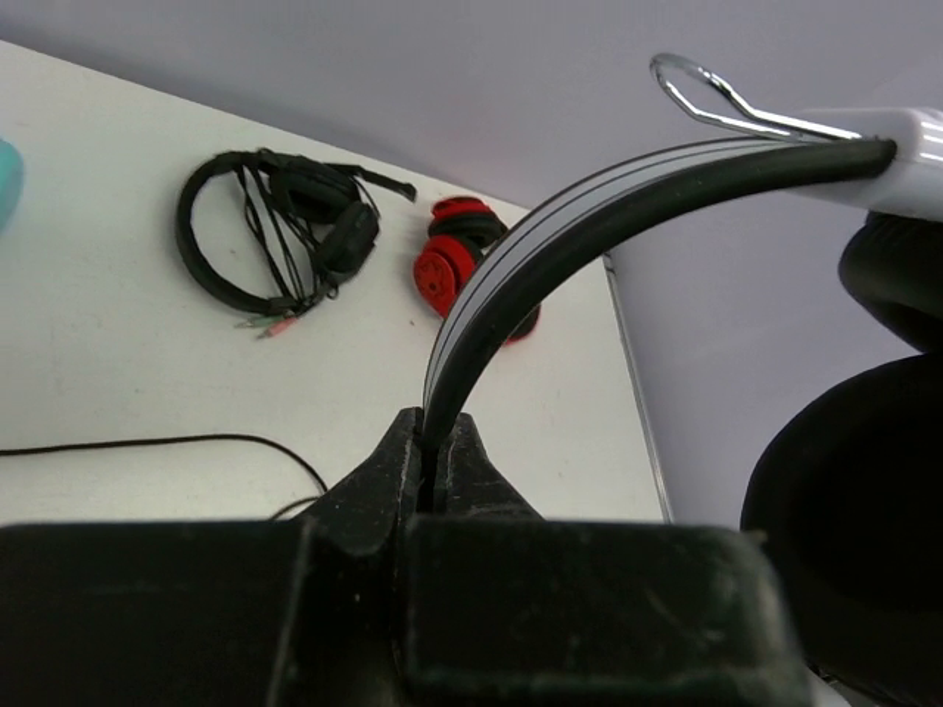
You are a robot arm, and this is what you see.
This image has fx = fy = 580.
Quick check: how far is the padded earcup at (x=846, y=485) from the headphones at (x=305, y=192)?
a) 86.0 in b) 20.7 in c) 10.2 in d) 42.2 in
b
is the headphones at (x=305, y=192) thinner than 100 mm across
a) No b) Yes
a
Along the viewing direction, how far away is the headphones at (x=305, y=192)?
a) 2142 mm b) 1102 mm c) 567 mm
c
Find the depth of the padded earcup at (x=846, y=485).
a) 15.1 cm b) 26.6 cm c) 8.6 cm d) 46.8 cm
a
